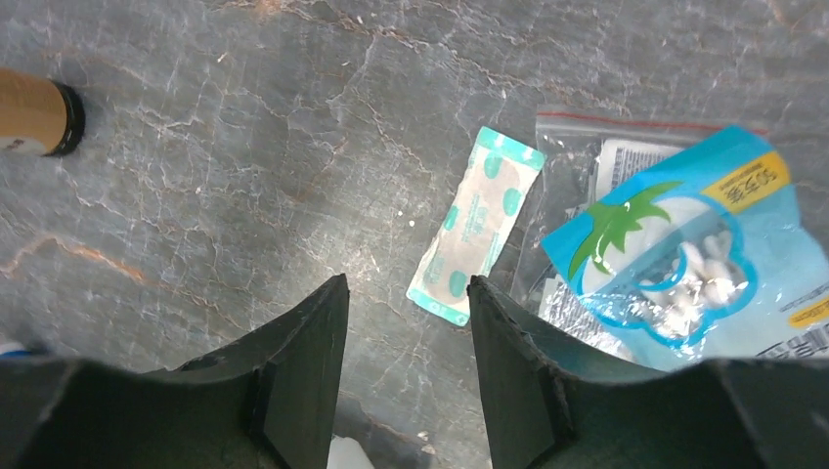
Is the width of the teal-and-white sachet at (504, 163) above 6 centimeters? no
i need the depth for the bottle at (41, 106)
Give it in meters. Approximately 0.224 meters.
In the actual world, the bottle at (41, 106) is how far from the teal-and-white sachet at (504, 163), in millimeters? That's roughly 245 millimeters.
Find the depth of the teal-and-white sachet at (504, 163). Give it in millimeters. Approximately 189 millimeters.
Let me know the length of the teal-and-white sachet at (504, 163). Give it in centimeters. About 8.8 centimeters, I think.
